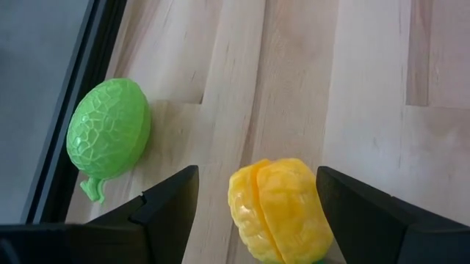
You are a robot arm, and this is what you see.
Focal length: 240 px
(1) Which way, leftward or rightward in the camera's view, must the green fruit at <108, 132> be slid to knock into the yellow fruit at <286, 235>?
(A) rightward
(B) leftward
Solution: A
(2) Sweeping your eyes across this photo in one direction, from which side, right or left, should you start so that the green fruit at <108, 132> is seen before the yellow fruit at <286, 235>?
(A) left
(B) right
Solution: A
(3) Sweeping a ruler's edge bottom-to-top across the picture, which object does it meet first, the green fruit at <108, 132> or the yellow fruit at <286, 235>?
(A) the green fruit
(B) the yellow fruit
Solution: B
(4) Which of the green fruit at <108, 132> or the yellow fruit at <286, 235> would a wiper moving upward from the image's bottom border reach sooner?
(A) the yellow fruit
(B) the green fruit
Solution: A
